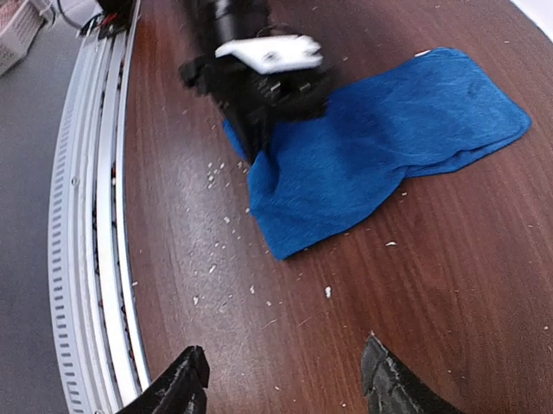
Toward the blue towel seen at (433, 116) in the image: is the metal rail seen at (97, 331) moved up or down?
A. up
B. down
A
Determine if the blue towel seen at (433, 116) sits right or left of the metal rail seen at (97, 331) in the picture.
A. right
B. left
A
